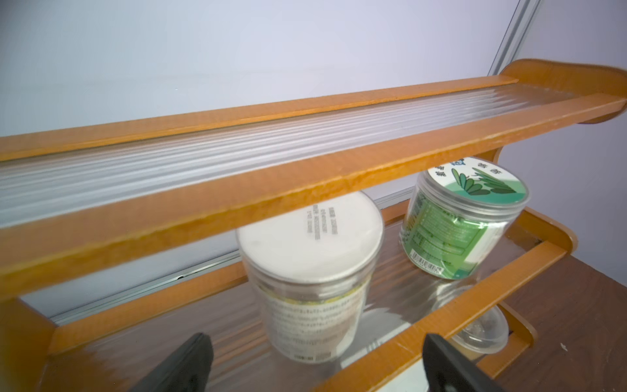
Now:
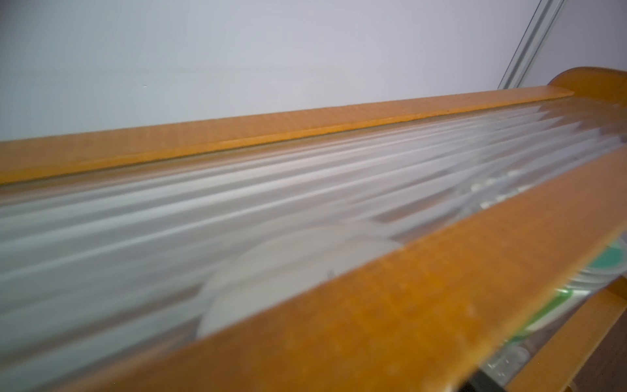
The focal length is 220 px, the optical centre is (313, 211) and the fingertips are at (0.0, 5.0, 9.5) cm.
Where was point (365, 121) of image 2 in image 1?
[331, 106]
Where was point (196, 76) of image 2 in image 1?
[212, 79]
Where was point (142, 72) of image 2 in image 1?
[172, 78]
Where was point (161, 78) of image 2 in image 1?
[186, 82]
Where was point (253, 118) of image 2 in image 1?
[255, 107]
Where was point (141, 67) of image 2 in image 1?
[171, 74]
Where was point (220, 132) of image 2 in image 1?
[239, 114]
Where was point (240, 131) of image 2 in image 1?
[250, 113]
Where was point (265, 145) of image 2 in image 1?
[266, 121]
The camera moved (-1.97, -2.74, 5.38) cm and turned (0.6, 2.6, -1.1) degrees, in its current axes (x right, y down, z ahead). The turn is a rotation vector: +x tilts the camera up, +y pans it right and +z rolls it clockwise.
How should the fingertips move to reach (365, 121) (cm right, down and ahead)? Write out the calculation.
Match in image 1: (331, 106)
Lens distortion: small
With the camera's turn undone = (331, 106) rotated by (-0.6, -2.6, 1.1) degrees = (323, 109)
Disparity in x = 323 - 365 = -42 px
Pixels from centre = 323 - 313 = 10 px
Depth = (focal length * move right - pixels from centre * move ahead) / disparity = (220 * (-1.97) - 10 * 5.38) / (-42) = (-433.4 - 53.8) / (-42) = -487.2 / (-42) = 11.6 cm
Right of the camera: about 2.7 cm
Down from the camera: about -4.4 cm
From the fingertips = (right, down, depth) - fingertips = (2.7, -4.4, 11.6) - (0.0, 5.0, 9.5) = (2.7, -9.4, 2.1) cm
Would the fingertips close on that exact spot? no
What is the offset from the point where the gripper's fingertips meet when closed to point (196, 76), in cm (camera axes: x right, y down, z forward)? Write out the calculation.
Match in image 1: (212, 79)
Lens distortion: small
With the camera's turn undone = (212, 79) rotated by (-0.6, -2.6, 1.1) degrees = (203, 77)
Disparity in x = 203 - 196 = 7 px, too small to triangulate
Depth: about 22.6 cm
Right of the camera: about -12.1 cm
Down from the camera: about -13.0 cm
From the fingertips = (right, down, depth) - fingertips = (-12.1, -13.0, 22.6) - (0.0, 5.0, 9.5) = (-12.1, -18.0, 13.1) cm
Would the fingertips close on that exact spot? no
